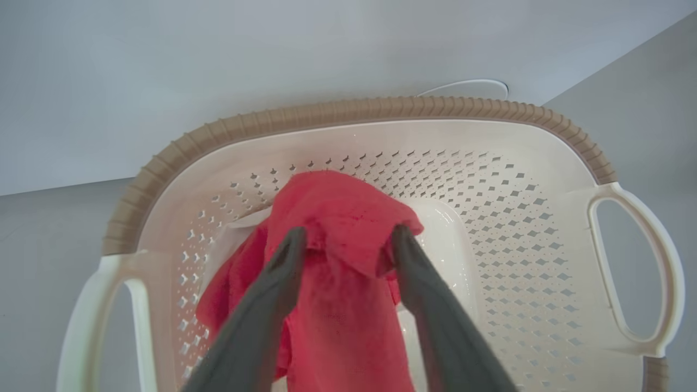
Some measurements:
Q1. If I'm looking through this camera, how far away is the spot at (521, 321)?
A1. 22.3 cm

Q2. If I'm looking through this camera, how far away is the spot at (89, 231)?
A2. 23.8 cm

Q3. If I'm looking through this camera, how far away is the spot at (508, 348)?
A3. 23.0 cm

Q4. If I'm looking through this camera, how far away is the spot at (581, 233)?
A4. 18.1 cm

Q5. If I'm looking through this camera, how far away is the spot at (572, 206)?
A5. 18.0 cm

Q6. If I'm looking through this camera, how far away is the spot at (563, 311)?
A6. 19.4 cm

